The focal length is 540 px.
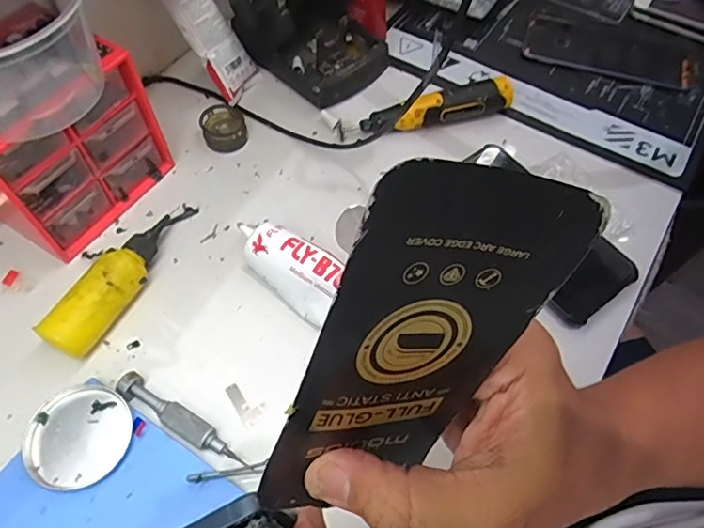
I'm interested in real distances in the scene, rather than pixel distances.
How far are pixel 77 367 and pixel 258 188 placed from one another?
0.648 ft

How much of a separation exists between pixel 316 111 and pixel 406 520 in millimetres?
411

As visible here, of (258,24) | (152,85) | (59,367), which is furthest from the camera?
(152,85)

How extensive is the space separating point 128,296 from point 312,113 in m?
0.241

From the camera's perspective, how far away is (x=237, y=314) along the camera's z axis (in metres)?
0.409

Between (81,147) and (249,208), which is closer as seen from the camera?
(81,147)

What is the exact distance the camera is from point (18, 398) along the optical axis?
37.6 centimetres

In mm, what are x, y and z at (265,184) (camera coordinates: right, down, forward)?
(-75, -69, 474)

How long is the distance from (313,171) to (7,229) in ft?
0.835

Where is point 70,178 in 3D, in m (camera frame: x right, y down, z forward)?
(-0.212, -0.064, 0.414)

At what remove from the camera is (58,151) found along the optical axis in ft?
1.268

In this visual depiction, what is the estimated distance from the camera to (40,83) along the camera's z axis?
36.5cm

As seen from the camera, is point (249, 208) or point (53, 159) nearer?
point (53, 159)

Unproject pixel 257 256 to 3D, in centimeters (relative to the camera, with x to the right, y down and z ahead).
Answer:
(-7.0, -0.6, 40.2)

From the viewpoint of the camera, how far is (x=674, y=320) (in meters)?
1.294

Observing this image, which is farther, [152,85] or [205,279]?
[152,85]

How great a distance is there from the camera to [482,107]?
1.636 feet

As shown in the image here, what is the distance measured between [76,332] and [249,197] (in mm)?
171

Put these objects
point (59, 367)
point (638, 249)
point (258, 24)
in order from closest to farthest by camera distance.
1. point (59, 367)
2. point (638, 249)
3. point (258, 24)

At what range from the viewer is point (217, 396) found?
376 millimetres

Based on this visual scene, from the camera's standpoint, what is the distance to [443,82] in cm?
54.2

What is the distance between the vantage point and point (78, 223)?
443 millimetres

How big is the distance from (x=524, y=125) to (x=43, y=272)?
0.436 m
